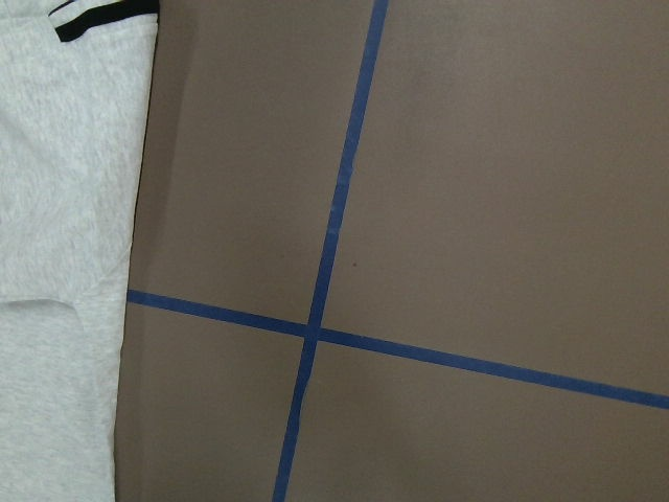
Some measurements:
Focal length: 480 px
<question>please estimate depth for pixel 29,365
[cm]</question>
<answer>36.7 centimetres</answer>
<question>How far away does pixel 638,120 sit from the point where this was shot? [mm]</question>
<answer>345 millimetres</answer>
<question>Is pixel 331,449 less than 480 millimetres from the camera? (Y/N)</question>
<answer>Y</answer>
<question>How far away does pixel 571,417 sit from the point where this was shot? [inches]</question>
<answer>14.3 inches</answer>
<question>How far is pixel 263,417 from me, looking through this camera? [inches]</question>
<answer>14.5 inches</answer>
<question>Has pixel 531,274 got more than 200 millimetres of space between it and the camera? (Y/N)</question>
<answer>Y</answer>
